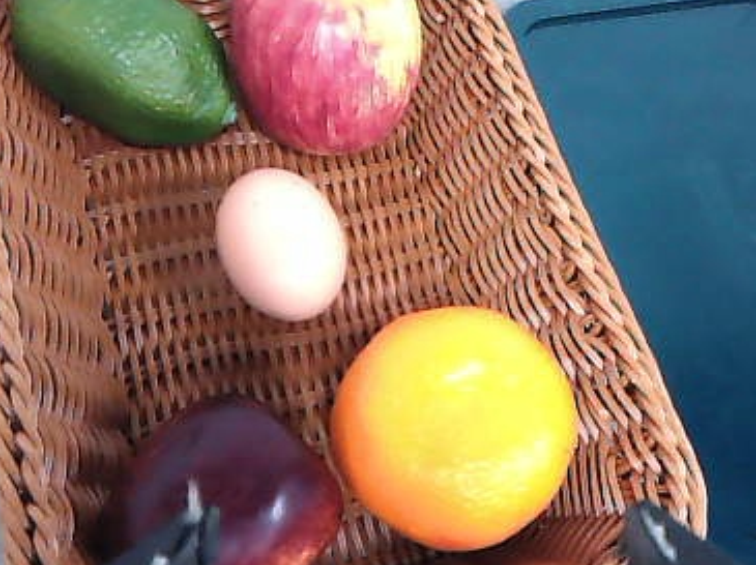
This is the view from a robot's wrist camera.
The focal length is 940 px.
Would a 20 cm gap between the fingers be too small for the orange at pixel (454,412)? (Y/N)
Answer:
N
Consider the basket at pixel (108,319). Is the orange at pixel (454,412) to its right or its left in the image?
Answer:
right
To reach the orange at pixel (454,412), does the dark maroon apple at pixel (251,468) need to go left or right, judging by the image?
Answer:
right
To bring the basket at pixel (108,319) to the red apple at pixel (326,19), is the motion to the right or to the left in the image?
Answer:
right
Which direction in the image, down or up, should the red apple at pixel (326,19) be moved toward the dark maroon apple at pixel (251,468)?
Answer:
down
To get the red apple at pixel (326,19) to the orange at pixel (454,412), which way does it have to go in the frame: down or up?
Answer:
down
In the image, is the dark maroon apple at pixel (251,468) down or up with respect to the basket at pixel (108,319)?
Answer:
down
